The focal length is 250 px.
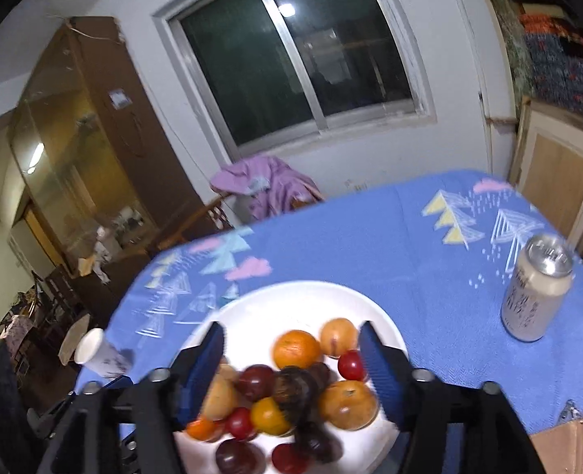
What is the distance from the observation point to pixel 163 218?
1.17 meters

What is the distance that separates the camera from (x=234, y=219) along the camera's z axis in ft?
4.78

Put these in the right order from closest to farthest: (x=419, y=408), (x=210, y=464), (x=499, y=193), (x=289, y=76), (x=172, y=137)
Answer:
(x=419, y=408) → (x=210, y=464) → (x=499, y=193) → (x=289, y=76) → (x=172, y=137)

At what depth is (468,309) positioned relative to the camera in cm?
21.4

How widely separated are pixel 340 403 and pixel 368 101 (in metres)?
1.35

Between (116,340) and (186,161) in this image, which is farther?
(186,161)

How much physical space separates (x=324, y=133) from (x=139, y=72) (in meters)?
1.14

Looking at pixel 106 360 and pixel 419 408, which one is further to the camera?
pixel 106 360

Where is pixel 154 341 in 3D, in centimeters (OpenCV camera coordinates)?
(-23.7, 17.3, 35.9)

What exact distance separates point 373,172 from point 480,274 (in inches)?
42.34

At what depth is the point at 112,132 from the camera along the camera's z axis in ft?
2.85

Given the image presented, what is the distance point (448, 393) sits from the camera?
0.06 metres

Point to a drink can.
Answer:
[536, 289]

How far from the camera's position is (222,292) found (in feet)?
1.31

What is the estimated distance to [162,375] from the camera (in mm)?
68

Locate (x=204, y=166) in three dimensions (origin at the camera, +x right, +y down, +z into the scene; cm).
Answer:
(-50.0, -41.5, 135.4)

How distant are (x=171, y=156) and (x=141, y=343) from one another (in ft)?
3.88

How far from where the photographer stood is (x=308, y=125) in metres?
1.27
